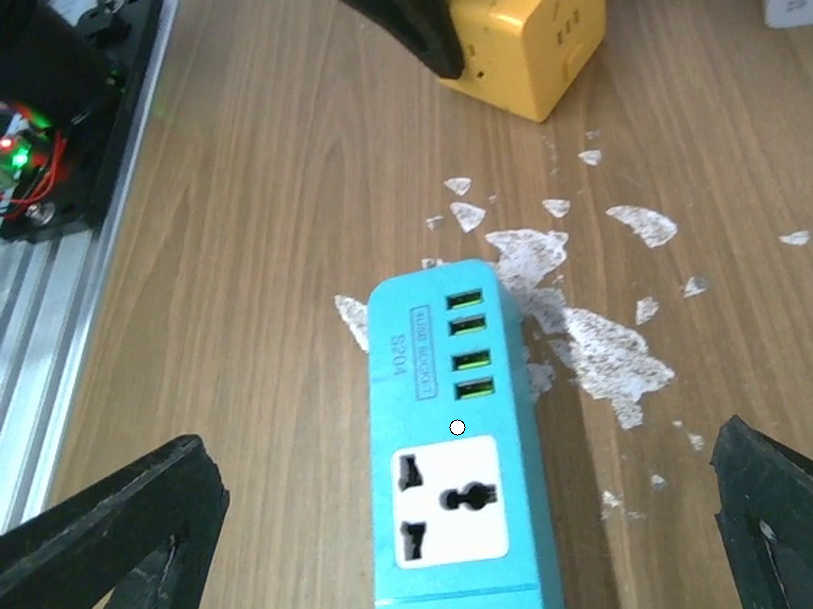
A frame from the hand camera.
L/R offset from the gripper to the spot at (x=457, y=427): 0.003 m to the left
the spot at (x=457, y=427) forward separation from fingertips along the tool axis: 0.064 m
